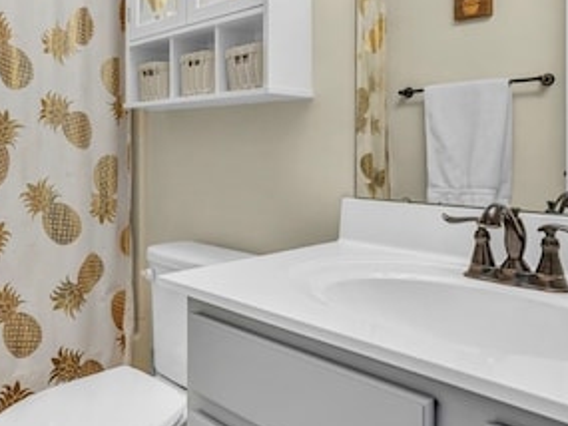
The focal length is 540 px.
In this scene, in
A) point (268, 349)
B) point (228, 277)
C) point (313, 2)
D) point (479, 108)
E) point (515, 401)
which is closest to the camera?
point (515, 401)

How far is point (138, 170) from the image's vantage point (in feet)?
6.10

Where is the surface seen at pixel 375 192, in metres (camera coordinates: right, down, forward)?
(0.19, -0.05, 1.26)

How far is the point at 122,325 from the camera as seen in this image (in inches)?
73.1

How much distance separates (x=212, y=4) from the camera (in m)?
1.30

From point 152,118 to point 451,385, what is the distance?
1413 mm

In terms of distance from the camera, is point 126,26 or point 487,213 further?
point 126,26

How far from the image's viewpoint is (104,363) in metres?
1.81

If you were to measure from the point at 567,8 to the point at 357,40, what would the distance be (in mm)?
419

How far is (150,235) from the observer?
6.04ft

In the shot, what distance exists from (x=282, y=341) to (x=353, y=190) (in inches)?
23.0

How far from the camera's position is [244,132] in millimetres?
1501

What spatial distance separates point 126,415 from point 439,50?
3.33 ft

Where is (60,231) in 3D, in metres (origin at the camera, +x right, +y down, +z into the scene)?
(-0.72, 0.06, 1.65)

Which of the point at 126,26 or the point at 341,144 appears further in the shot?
the point at 126,26

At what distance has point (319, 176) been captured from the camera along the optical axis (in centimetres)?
135

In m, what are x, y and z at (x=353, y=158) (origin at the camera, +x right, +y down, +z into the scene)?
(0.15, -0.13, 1.30)

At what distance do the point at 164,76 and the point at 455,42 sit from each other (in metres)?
0.78

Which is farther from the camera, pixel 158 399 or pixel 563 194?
pixel 158 399

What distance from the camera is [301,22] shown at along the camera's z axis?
4.19 feet

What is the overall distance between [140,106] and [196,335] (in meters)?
0.89

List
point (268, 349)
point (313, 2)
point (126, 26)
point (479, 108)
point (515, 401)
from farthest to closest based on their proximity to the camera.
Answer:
point (126, 26), point (313, 2), point (479, 108), point (268, 349), point (515, 401)

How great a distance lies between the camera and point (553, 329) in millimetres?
905
